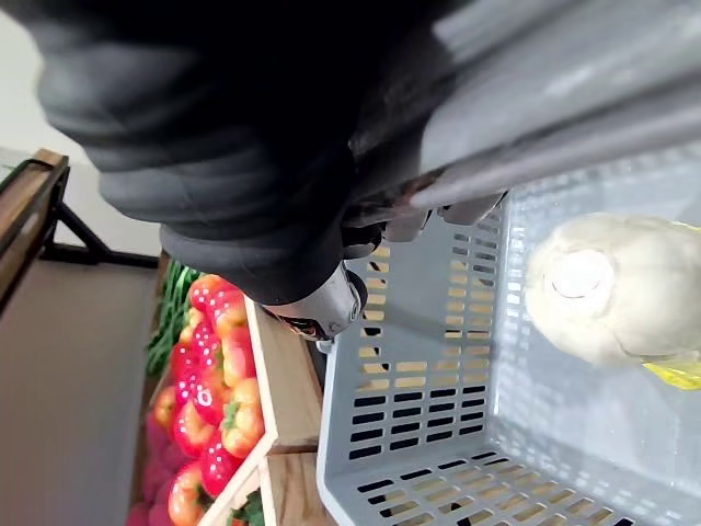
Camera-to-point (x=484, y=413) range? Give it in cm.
about 32.2 centimetres
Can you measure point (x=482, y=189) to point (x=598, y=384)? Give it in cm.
about 26.6 centimetres
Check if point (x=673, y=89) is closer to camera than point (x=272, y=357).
yes
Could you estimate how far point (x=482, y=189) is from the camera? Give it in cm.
about 6.6 centimetres
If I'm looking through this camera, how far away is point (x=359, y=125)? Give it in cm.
about 6.9 centimetres
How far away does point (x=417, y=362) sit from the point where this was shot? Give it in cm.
about 29.1 centimetres
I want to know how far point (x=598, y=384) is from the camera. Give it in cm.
about 24.8 centimetres
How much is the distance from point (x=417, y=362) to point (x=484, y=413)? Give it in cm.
about 9.8 centimetres
